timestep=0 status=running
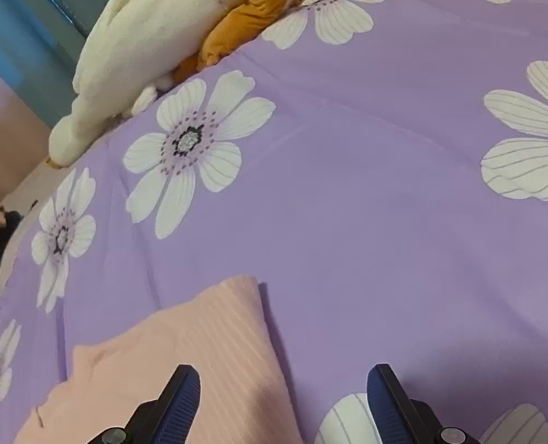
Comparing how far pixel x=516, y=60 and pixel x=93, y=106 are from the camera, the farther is pixel x=93, y=106.
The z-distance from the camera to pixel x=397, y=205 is 21.0 cm.
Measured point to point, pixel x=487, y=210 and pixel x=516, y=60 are 21.7 cm apart.
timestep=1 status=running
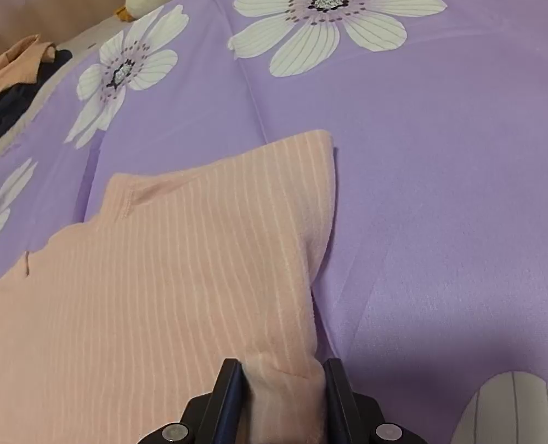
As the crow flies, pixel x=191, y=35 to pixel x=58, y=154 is 23.9 cm.
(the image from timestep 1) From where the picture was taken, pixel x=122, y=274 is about 16.4 cm away.
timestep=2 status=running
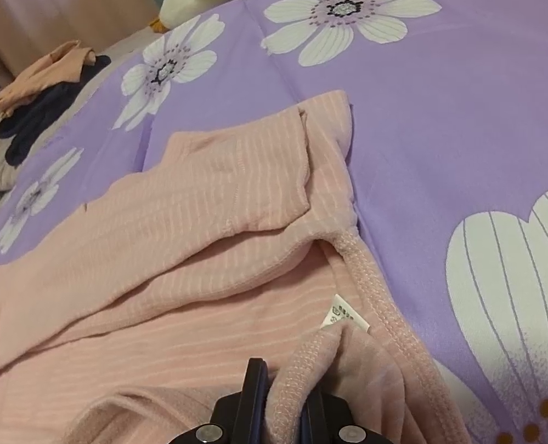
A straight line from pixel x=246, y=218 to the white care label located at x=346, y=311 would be 6.8 cm long.
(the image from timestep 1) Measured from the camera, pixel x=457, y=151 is 14.8 cm away.
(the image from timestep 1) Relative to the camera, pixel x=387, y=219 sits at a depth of 13.6 cm.
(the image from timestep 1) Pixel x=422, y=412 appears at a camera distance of 8.4 cm.
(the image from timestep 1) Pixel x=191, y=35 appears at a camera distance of 36.9 cm.
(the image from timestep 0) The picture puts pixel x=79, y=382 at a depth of 25.9 cm.
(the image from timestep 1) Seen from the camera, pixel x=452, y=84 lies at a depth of 18.4 cm.
